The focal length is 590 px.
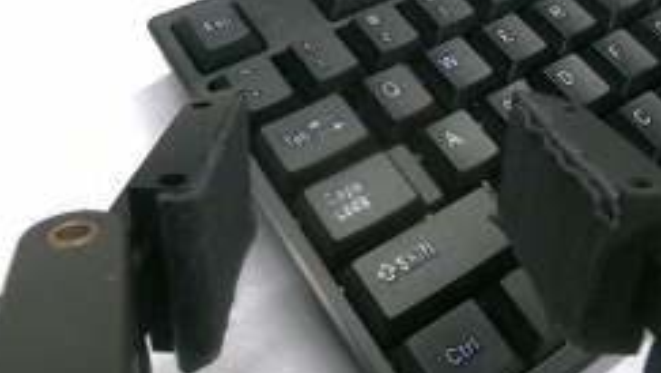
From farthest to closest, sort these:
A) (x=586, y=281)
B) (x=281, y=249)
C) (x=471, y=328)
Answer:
(x=281, y=249)
(x=471, y=328)
(x=586, y=281)

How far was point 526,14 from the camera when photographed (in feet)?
0.538

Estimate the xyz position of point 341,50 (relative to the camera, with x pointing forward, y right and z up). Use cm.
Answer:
(14.8, 0.3, 3.4)

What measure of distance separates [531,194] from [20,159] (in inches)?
4.87

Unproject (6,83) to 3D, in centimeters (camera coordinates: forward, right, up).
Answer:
(16.2, -8.8, 2.8)

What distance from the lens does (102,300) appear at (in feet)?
0.213

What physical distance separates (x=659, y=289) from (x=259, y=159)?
8.7 centimetres

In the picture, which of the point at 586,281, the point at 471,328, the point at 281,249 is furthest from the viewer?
the point at 281,249

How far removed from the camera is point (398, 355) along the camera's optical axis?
114 mm

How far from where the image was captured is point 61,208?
143 mm

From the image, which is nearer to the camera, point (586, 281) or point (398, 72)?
point (586, 281)

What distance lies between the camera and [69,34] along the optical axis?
0.566ft

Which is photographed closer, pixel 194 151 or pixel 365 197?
pixel 194 151

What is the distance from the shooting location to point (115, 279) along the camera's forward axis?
0.224 feet

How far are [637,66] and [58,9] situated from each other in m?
0.165

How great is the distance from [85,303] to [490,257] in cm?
8.4

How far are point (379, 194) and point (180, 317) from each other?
5.9 centimetres

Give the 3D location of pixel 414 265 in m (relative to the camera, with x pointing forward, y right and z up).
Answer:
(0.121, 0.017, -0.016)

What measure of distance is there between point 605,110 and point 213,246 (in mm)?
113

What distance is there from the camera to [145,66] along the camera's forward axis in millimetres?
168

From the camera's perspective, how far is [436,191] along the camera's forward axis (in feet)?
0.434

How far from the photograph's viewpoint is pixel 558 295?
8.6 centimetres
